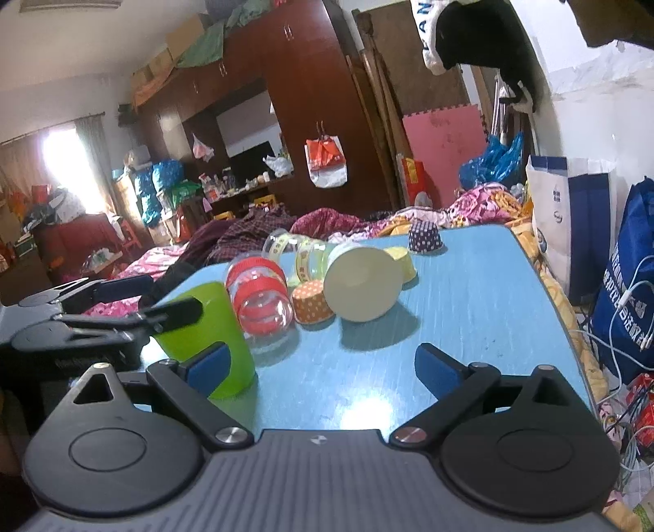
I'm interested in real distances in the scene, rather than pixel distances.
How distant is pixel [72, 224] from pixel [105, 172]?
0.95 m
How distant is pixel [497, 166] from pixel [136, 157]?
3.74 m
How distant is pixel [125, 87] from pixel [337, 224]?
4.08 m
quick check: pixel [175, 263] or pixel [125, 87] closer to cam?
Pixel [175, 263]
Is pixel [105, 172] nearer than 5 m to the camera or not? True or false?
True
So is pixel [497, 166] further from the camera than 0.8 m, would you say? True or false?
True
